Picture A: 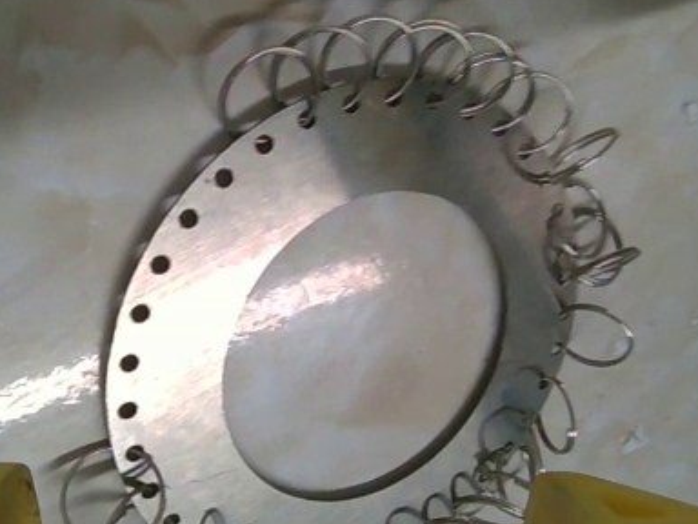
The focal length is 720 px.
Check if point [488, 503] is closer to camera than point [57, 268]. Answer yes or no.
no
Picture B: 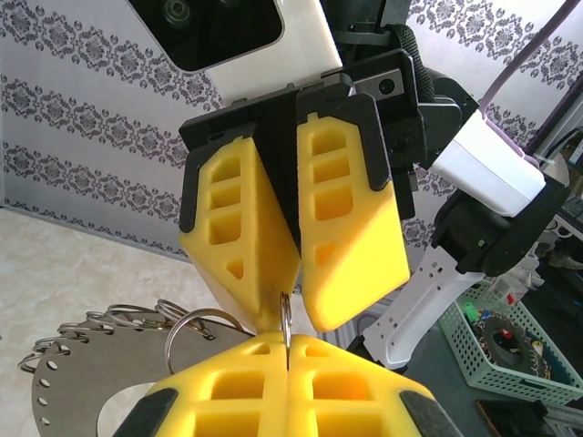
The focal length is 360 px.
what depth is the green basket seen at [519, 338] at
Roughly 83 cm from the viewpoint.
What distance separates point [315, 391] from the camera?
Approximately 7 cm.
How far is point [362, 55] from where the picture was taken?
About 20 cm.
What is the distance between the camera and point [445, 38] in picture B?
Maybe 61 cm.
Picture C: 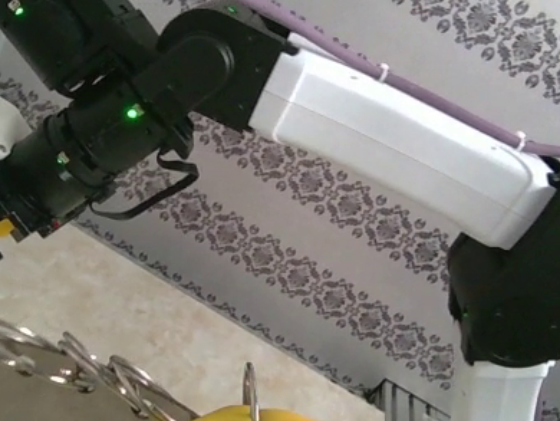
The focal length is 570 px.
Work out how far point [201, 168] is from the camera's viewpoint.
Somewhere near 77 cm.
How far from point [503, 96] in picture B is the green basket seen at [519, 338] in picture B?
The distance is about 56 cm.
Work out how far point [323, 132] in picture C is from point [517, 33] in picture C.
approx 42 cm
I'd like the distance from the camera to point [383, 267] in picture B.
It's 10 cm away.
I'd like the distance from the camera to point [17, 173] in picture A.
Looks like 13 cm.
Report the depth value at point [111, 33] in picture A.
Depth: 13 cm.
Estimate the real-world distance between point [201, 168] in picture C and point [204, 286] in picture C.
About 18 cm.
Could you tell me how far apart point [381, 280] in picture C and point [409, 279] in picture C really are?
My estimate is 4 cm.
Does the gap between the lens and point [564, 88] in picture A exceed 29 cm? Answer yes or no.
no
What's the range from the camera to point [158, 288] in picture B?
Depth: 68 cm.
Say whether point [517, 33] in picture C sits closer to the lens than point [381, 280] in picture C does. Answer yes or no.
yes
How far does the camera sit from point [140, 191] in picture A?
Around 15 cm.
